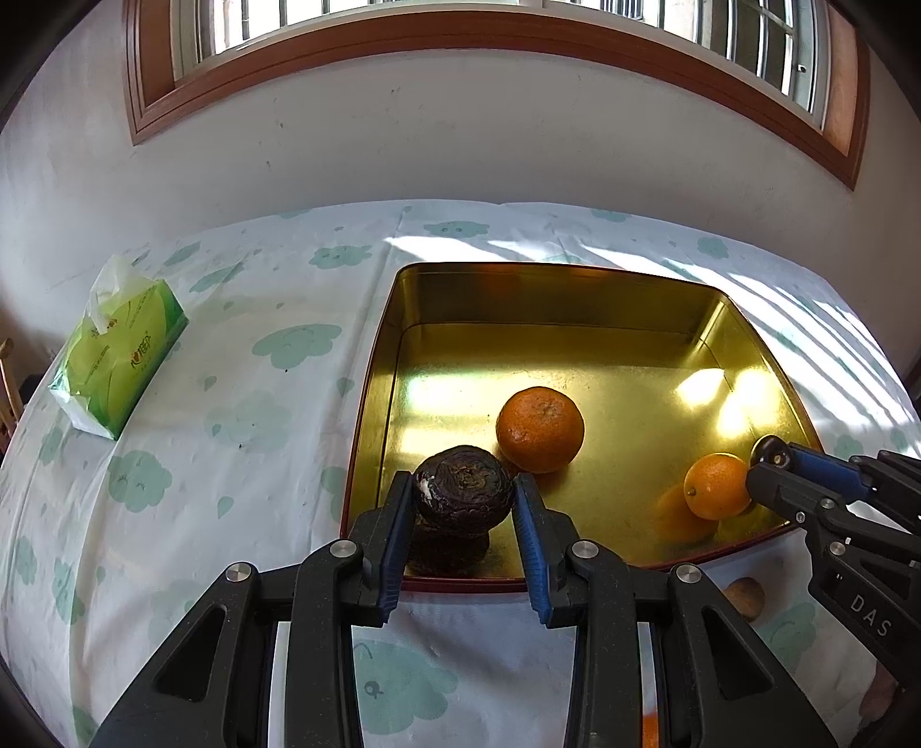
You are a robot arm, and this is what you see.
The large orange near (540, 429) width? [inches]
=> 1.6in
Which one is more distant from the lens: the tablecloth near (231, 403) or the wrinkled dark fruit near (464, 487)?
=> the tablecloth
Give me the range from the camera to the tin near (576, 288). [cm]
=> 21.9cm
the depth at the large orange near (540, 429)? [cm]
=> 15.4cm
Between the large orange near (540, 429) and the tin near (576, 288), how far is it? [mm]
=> 114mm
